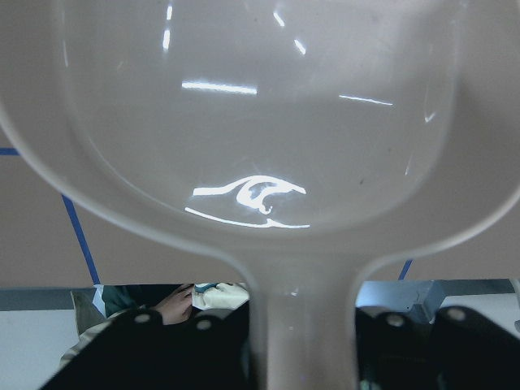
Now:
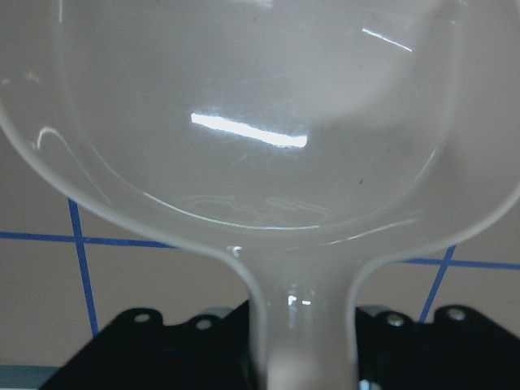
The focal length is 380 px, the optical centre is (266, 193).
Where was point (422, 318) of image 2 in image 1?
hidden
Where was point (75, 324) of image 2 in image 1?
[60, 246]
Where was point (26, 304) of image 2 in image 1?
[2, 227]
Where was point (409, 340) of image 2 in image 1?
on the gripper
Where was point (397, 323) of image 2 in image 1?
on the gripper
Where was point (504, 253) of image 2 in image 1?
out of view
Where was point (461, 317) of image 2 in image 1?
on the gripper
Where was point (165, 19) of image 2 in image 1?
out of view
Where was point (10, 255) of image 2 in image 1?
out of view
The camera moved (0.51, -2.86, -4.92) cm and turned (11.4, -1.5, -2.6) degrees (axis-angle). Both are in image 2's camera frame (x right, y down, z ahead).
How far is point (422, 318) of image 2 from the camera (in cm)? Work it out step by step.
Match in image 1: hidden, so can't triangulate
Estimated depth ≈ 55.6 cm
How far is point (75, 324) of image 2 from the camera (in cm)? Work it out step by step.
Match in image 1: (60, 246)
Lens distortion: small
With the camera's turn undone = (60, 246) rotated by (-11.4, 1.5, 2.6) degrees = (60, 315)
Shift in x = 60 - 75 = -15 px
Pixels from centre = 60 - 266 = -206 px
Depth = (focal length × move right - pixels from centre × move ahead) / shift = (380 × 0.51 - (-206) × (-4.92)) / (-15) = (193.8 - 1013.52) / (-15) = -819.72 / (-15) = 54.6 cm
